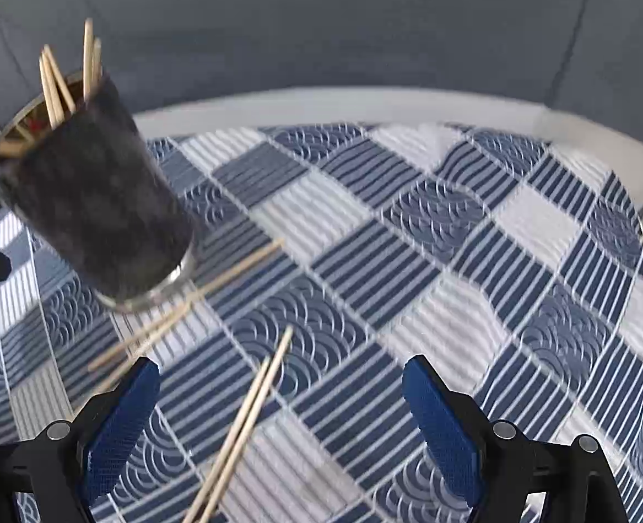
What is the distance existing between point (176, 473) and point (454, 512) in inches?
6.98

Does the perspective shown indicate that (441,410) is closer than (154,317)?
Yes

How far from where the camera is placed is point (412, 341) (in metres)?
0.214

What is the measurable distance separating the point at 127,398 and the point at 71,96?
21.3 cm

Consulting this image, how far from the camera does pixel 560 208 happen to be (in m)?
0.264

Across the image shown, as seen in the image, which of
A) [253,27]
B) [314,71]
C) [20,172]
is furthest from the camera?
[314,71]

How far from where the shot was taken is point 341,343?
0.218 m

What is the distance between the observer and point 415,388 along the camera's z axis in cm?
10.3

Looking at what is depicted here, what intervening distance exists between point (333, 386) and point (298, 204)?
15.3 cm

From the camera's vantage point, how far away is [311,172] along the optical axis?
30.5cm

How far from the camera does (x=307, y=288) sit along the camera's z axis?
24.2 centimetres

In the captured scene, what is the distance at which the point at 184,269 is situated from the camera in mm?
250

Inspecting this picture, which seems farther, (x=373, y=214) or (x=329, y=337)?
(x=373, y=214)

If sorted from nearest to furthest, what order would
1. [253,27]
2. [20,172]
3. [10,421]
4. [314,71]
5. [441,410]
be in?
[441,410] → [20,172] → [10,421] → [253,27] → [314,71]

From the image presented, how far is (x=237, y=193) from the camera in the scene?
0.983ft

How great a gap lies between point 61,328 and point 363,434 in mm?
268

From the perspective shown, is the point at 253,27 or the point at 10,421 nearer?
the point at 10,421

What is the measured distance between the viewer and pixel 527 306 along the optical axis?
0.716ft

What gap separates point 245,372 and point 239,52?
0.341 m

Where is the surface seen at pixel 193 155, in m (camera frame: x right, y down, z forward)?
(-0.138, -0.118, 0.340)

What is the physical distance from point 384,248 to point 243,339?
0.123m

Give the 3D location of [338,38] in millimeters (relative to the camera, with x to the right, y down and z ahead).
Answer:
(26, -242, 313)

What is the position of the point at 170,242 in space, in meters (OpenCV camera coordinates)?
(-0.109, -0.015, 0.230)
